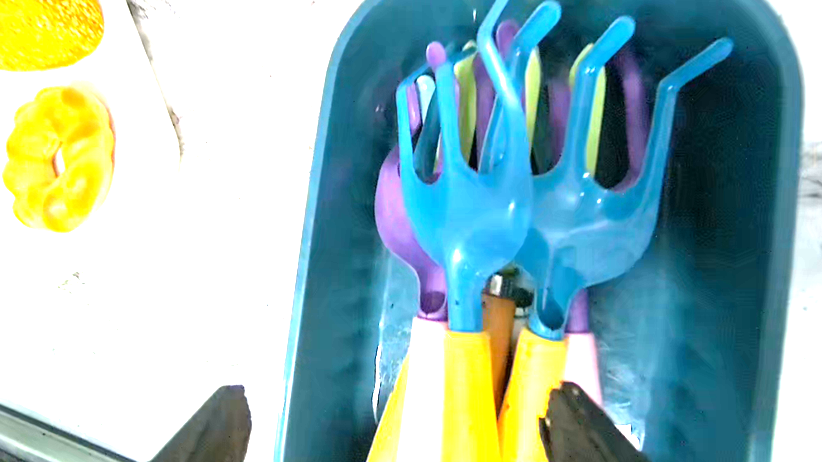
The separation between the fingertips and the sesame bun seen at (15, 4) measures 399 mm.
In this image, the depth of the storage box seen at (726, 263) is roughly 151 mm.
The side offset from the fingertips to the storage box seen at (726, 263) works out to 117 mm to the right.
